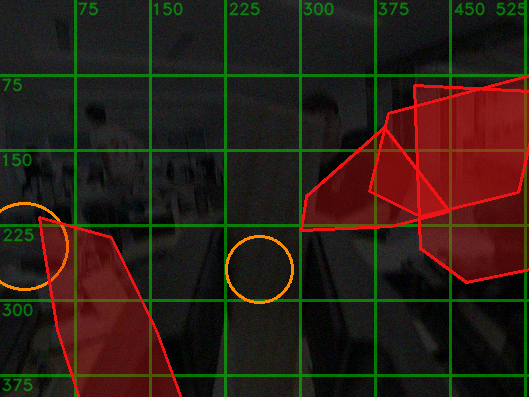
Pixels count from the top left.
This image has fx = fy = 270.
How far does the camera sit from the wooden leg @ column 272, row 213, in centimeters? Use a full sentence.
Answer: Looking through the camera, the wooden leg @ column 272, row 213 is about 7.2 centimeters away.
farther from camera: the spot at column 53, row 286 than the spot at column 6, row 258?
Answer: no
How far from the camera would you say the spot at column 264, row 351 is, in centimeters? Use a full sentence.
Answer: In camera coordinates, the spot at column 264, row 351 has a depth of 8.4 centimeters.
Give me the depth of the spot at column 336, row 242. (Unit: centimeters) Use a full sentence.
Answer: Seen from the camera, the spot at column 336, row 242 lies at a depth of 7.1 centimeters.
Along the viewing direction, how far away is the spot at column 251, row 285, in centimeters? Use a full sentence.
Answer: By my estimate, the spot at column 251, row 285 is 7.7 centimeters from the camera.
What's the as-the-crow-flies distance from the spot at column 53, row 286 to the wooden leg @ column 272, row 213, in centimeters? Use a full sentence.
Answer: Measured in 3D, the distance from the spot at column 53, row 286 to the wooden leg @ column 272, row 213 is 75.0 centimeters.
